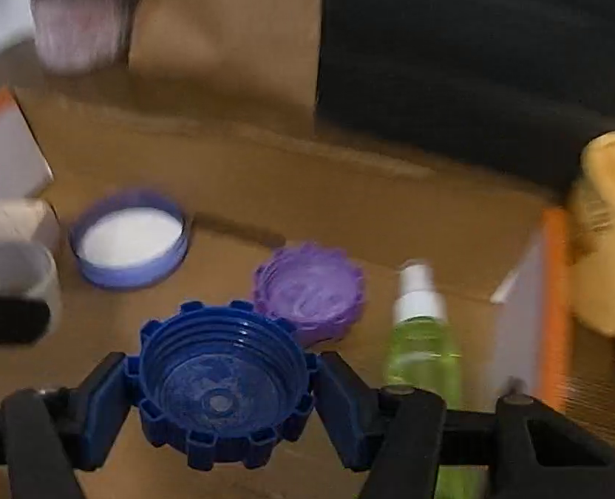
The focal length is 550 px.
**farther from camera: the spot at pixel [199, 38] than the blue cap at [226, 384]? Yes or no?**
Yes.

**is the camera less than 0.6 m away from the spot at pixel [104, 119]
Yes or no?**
Yes.

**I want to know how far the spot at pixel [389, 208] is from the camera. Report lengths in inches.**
Maybe 10.5 in.

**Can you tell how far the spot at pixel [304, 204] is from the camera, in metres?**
It's roughly 0.285 m from the lens.

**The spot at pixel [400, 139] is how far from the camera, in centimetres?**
It's about 39.5 cm away.

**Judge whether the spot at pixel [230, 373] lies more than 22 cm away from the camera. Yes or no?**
No.

